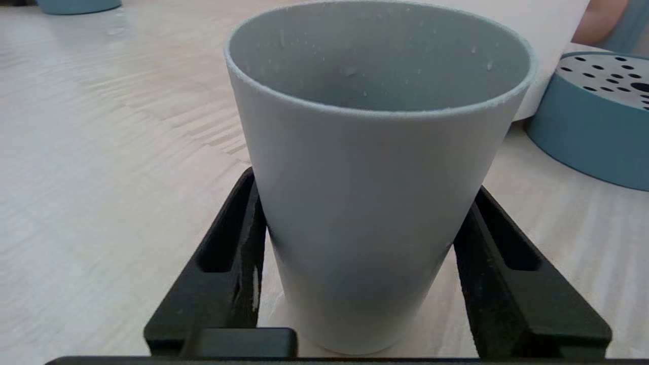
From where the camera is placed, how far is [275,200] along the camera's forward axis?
0.09 meters

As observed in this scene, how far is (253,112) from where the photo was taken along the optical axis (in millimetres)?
71

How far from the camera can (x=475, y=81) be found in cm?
9.9

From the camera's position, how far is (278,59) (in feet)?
0.34

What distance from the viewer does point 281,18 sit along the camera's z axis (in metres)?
0.10

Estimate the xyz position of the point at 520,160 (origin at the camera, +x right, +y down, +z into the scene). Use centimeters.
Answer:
(14.8, -1.8, 24.6)

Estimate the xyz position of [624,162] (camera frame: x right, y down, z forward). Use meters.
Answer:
(0.195, -0.015, 0.211)

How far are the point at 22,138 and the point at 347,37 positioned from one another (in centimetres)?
31.8

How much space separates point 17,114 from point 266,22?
360mm

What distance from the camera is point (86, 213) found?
207mm

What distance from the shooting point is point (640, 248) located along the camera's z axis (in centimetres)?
18.2

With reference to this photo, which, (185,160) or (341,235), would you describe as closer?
(341,235)

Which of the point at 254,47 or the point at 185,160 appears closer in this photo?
the point at 254,47

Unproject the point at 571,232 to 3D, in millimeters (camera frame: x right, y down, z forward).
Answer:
(145, 28, 190)

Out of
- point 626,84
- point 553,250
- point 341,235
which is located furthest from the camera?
point 626,84

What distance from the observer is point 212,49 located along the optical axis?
45.0 cm

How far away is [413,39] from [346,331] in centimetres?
10.3

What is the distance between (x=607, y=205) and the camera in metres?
0.21

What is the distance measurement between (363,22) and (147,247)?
161 mm

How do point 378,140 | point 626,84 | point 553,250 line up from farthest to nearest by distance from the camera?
point 626,84, point 553,250, point 378,140

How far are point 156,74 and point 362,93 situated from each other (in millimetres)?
358

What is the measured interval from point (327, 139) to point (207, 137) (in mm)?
242

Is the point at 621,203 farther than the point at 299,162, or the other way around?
the point at 621,203
